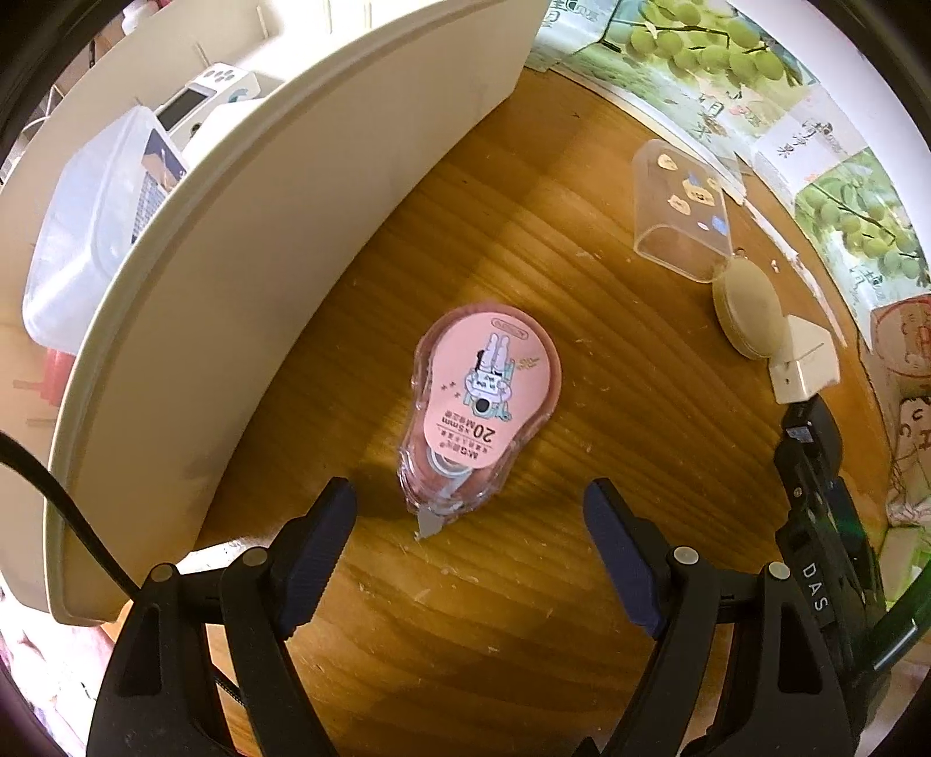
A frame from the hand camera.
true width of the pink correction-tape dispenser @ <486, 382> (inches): 1.6
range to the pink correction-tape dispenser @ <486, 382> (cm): 10.9
